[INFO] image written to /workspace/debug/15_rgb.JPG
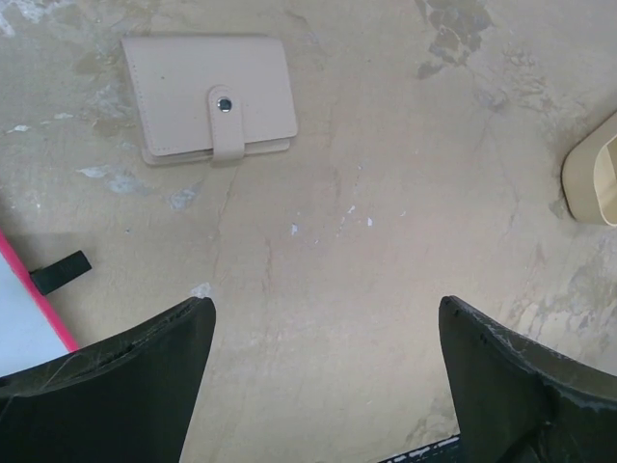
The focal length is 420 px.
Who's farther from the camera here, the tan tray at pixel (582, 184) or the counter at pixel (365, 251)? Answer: The tan tray
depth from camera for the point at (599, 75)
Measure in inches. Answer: 19.1 inches
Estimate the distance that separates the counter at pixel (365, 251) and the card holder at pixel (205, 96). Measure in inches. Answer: 7.0 inches
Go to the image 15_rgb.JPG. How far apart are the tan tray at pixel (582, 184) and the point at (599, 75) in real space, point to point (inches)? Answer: 6.2 inches
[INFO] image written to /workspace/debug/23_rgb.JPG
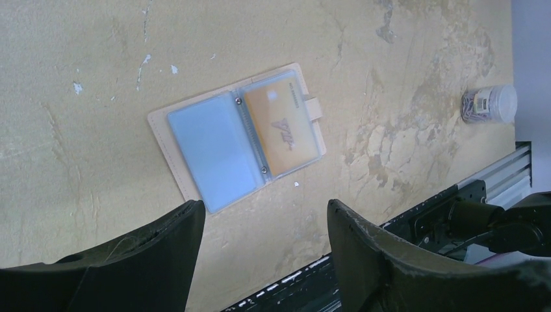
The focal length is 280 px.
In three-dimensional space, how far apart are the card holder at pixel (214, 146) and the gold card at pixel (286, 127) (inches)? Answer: 2.9 inches
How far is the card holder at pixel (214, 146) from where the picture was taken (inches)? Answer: 9.6 inches
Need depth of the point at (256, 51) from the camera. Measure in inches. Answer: 10.6 inches
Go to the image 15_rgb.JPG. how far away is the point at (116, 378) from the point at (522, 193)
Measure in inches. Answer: 17.9 inches
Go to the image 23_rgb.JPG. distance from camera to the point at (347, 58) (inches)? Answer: 12.9 inches
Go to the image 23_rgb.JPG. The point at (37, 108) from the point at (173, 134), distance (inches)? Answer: 3.6 inches
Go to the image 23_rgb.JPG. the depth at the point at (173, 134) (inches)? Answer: 9.2 inches
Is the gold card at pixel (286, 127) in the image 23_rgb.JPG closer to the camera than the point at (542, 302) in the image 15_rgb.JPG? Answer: Yes
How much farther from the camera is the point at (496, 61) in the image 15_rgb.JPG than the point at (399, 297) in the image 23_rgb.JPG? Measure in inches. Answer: 13.6 inches
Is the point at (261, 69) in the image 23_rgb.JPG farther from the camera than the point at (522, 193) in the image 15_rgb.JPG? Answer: No
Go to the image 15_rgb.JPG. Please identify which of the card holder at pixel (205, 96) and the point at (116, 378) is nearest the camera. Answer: The point at (116, 378)
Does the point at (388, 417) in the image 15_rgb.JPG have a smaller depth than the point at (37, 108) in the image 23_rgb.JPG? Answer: No
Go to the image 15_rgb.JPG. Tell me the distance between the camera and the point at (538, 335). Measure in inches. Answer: 18.7 inches
